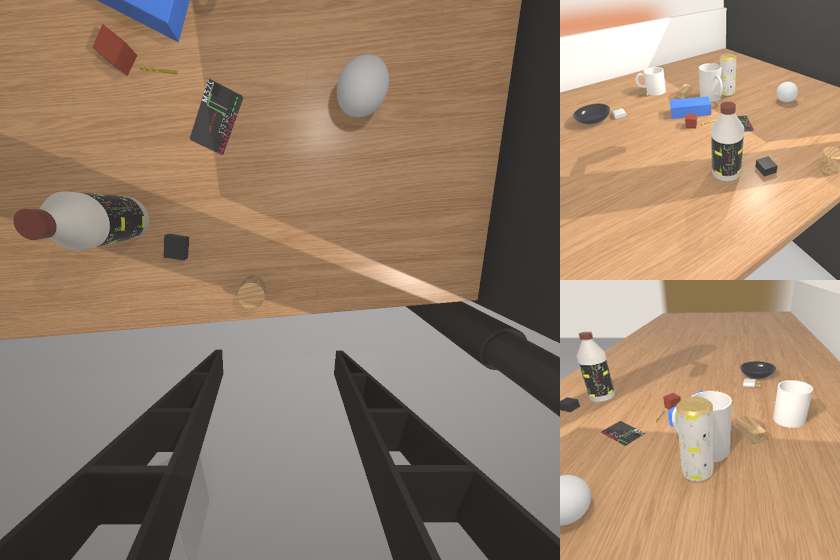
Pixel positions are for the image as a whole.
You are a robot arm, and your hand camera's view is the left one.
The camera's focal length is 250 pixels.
> Tell me if the tool tip is pointed at the cylinder with no more than 30 mm of miss. Answer yes or no.
no
> Would moving the gripper 500 mm in its pointing direction leave it still before the cylinder? Answer yes or no.
no
> Where does the card sit, left or right, with respect to the gripper?
left
> What move in the gripper's own frame would carry the fingertips to the ball?
right by 106 mm, up by 225 mm and forward by 242 mm
> lateral/vertical alignment correction for the bottle
left by 218 mm and up by 67 mm
> What two moves in the plane at right angles to the fingers would put the TCP in line with the cube at <114, 50>?
left by 208 mm and up by 275 mm
